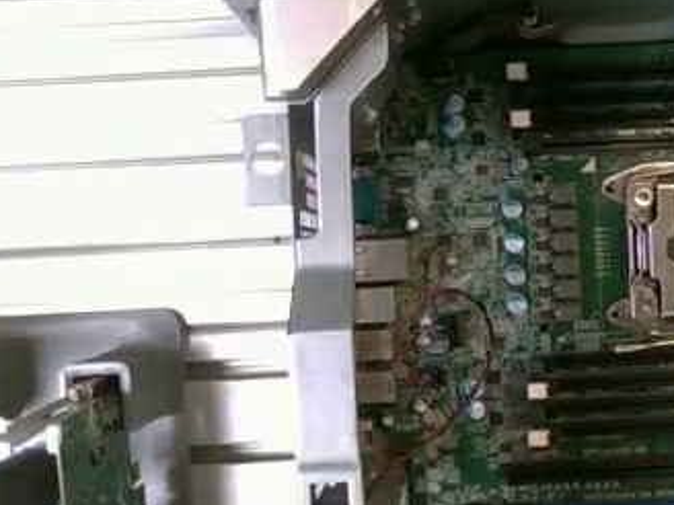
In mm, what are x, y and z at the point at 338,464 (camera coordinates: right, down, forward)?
(1, 55, 208)

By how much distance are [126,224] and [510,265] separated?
179mm

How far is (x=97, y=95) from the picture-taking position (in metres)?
0.396

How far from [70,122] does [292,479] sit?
19.7 centimetres

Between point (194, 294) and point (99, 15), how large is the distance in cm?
13.7

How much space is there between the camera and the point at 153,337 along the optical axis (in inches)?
15.09

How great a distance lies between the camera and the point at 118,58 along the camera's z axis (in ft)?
1.295

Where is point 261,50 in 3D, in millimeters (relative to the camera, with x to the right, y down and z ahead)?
(-19, -54, 222)

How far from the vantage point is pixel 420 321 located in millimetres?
349

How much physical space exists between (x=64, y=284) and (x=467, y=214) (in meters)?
0.191

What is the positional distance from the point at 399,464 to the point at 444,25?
18.3 centimetres

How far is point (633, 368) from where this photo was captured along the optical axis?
1.119ft

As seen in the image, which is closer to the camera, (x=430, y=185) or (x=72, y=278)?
(x=430, y=185)

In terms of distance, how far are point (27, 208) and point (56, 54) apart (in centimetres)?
7.3

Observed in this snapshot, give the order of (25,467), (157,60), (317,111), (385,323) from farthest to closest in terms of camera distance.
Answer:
1. (157,60)
2. (25,467)
3. (385,323)
4. (317,111)

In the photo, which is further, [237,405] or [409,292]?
[237,405]

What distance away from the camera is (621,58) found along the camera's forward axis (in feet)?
1.139

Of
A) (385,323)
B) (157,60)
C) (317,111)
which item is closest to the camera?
(317,111)

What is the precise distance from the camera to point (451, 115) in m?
0.355

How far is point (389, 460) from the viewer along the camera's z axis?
1.145ft

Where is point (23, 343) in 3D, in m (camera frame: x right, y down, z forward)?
(-0.142, 0.043, 0.388)

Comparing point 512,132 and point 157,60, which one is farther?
point 157,60

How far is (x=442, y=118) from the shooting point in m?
0.356
